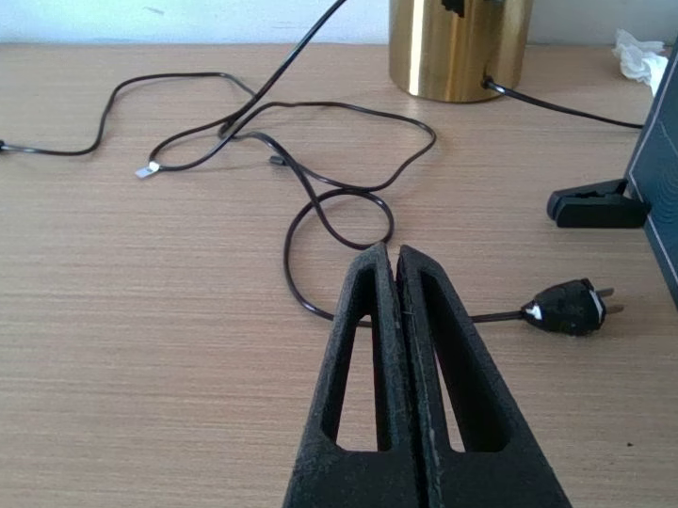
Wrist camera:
What depth would a depth sensor at the camera report for the black two-pin plug at pixel (571, 307)?
0.335 meters

How much distance separates the camera from the point at (259, 172)?
0.463 meters

Depth of the point at (102, 456) from the viewer?
0.297 meters

The point at (86, 185) from the black two-pin plug at pixel (571, 307), distance?
0.349 meters

Not the pixel distance, the real one: how far is the point at (513, 114) from the point at (617, 334)?
0.232 meters

With the point at (617, 334) as zero, what's the depth of the point at (513, 114)?
0.164 meters

